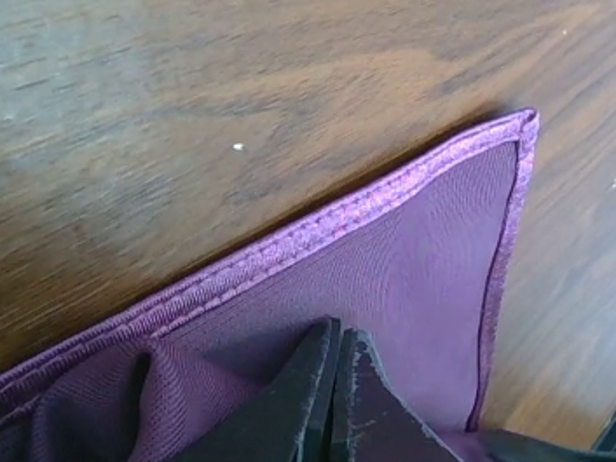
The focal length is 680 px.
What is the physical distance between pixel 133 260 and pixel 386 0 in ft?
0.22

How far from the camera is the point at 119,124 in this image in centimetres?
9.5

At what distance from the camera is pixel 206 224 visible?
0.374ft

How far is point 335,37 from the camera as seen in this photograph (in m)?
0.12

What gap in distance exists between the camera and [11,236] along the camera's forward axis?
0.09 metres

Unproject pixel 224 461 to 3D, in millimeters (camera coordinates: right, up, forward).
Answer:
(-9, -26, 77)

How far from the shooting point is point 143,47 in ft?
0.30

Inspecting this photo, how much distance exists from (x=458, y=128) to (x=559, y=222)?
0.343ft

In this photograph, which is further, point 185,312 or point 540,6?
point 540,6

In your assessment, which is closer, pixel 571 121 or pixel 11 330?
pixel 11 330

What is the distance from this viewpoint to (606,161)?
10.36 inches

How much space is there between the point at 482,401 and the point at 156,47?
19.7cm

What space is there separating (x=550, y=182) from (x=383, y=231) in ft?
0.32

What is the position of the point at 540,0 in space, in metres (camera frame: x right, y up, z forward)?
(0.060, 0.060, 0.171)

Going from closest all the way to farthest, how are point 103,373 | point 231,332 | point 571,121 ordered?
1. point 103,373
2. point 231,332
3. point 571,121

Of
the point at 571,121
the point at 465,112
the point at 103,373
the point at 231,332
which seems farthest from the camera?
the point at 571,121

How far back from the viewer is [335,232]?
0.14 meters

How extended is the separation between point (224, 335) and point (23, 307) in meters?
0.04

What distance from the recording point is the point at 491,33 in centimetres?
15.9

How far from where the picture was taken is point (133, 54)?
0.303 feet

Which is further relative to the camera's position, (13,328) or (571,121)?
(571,121)

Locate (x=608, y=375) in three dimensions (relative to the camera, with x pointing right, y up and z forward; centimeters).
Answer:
(20.6, -10.0, 44.8)

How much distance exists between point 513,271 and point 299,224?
127 mm
